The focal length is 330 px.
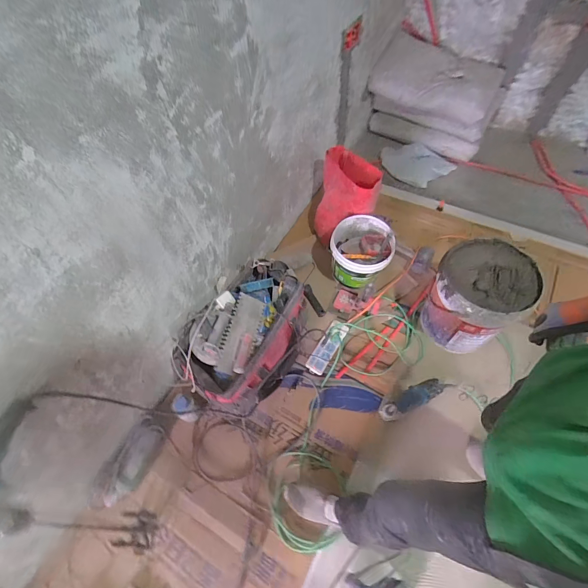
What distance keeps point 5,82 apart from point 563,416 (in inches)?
34.98

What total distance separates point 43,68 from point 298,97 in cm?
87.3

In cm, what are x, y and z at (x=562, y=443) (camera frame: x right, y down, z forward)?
(31.5, 17.5, 38.8)

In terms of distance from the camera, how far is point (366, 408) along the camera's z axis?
121.5 centimetres

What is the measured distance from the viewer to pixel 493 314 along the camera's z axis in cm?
97.7

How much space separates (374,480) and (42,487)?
0.977 meters

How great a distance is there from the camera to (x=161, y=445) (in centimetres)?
112.9

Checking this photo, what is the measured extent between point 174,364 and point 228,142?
2.526ft

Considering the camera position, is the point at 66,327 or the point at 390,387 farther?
the point at 390,387

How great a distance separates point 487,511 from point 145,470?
3.339 feet

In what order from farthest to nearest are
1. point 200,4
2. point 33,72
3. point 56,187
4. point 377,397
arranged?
point 377,397, point 200,4, point 56,187, point 33,72

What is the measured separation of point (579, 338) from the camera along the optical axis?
1.958 ft

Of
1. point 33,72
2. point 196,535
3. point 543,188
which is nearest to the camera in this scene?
point 33,72

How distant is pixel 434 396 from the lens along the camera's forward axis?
118.9cm

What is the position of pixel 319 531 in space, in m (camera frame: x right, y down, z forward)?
(0.079, 0.734, 1.024)

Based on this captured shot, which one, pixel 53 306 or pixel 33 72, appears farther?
pixel 53 306

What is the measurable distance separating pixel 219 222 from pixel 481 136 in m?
1.568

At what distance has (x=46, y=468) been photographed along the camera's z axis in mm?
894

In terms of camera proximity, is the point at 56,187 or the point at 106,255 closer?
the point at 56,187

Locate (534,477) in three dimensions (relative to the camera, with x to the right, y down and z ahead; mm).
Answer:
(299, 228, 412)

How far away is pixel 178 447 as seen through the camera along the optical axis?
1.134 metres

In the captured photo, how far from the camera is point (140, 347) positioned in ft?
3.283

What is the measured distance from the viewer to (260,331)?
1.152 meters
